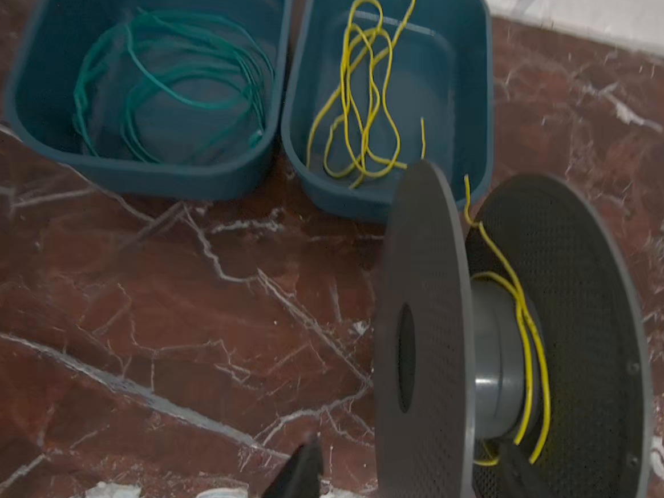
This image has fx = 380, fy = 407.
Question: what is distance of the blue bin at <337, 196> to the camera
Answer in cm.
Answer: The range from the camera to the blue bin at <337, 196> is 28 cm.

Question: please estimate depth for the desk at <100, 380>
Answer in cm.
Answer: The scene depth at the desk at <100, 380> is 30 cm.

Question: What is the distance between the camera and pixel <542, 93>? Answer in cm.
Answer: The distance between the lens and pixel <542, 93> is 40 cm.

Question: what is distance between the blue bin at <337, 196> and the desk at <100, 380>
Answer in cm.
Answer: Straight-line distance, the blue bin at <337, 196> to the desk at <100, 380>: 20 cm.

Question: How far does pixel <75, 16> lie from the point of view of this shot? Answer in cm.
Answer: Measured from the camera, pixel <75, 16> is 34 cm away.

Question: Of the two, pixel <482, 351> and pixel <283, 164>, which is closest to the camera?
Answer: Looking at pixel <482, 351> and pixel <283, 164>, the camera sits closer to pixel <482, 351>.

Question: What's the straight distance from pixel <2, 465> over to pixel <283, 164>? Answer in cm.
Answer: Going straight from pixel <2, 465> to pixel <283, 164> covers 26 cm.

